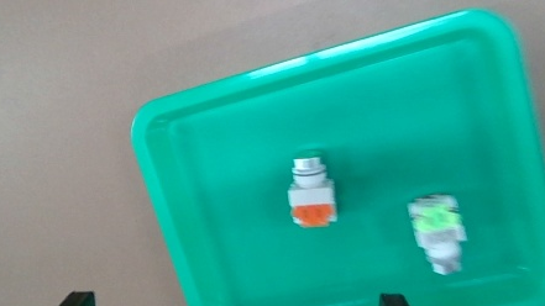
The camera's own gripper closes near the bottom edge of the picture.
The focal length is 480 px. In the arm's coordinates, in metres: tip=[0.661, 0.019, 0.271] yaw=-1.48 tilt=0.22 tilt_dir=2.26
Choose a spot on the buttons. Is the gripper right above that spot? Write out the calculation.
Buttons: pixel (310, 196)
Going straight down, the gripper lands at: (314, 129)
Gap right in the image ≈ -0.001 m
Gap up in the image ≈ -0.052 m
Image right, in the arm's axes = (cos(yaw), sin(yaw)) = (cos(-1.48), sin(-1.48)) = (0.091, -0.996)
Image up, in the arm's axes = (-sin(yaw), cos(yaw)) = (0.996, 0.091)
Move = gap right · image right + gap up · image up = -0.001 · (0.091, -0.996) + (-0.052) · (0.996, 0.091) = (-0.052, -0.004) m
New position = tip + move = (0.661, 0.019) + (-0.052, -0.004) = (0.609, 0.015) m
Length of the move = √((-0.052)² + (-0.004)²) = 0.052 m
Lined up (within 0.02 m)? 0.052 ≥ 0.02, so no
